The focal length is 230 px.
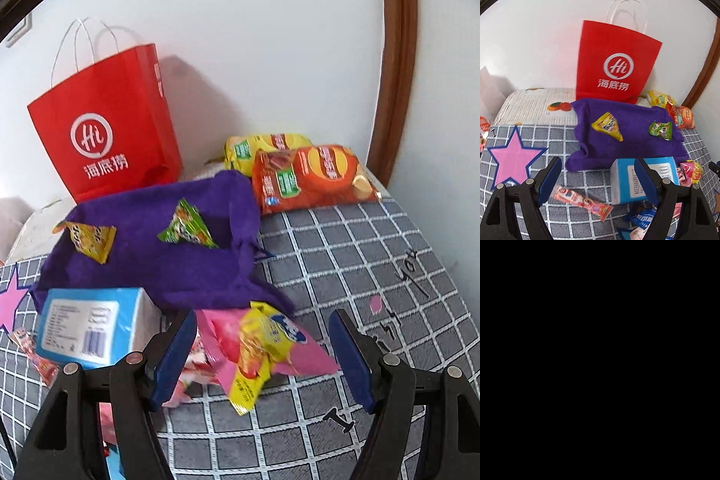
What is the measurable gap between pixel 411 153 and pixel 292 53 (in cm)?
33.5

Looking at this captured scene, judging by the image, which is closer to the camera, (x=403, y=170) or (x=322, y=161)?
(x=322, y=161)

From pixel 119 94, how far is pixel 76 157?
143 millimetres

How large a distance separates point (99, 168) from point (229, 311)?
34.5 centimetres

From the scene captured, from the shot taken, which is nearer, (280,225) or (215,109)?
(280,225)

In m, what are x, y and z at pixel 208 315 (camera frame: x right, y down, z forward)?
(-0.030, 0.070, 0.209)

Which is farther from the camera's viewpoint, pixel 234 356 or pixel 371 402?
pixel 234 356

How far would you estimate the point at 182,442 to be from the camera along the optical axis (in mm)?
154

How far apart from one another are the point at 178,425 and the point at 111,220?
0.339 m

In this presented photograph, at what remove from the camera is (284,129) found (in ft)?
1.523

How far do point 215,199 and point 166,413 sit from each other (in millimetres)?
295

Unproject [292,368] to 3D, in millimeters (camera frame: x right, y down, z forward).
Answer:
(38, 98, 155)

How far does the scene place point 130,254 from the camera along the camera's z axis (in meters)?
0.318

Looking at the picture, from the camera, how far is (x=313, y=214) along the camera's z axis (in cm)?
33.1

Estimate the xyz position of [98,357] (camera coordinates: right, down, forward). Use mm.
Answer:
(-133, 104, 166)

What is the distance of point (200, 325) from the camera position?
0.203 m

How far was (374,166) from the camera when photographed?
1.697 feet

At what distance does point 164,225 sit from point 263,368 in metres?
0.259

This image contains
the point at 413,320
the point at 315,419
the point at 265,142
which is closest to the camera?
the point at 315,419

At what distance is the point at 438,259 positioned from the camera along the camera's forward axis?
9.77 inches

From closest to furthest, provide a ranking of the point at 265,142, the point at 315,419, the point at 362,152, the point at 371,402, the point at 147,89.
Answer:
1. the point at 371,402
2. the point at 315,419
3. the point at 147,89
4. the point at 265,142
5. the point at 362,152

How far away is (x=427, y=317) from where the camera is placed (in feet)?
0.647

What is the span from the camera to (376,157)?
0.496 metres
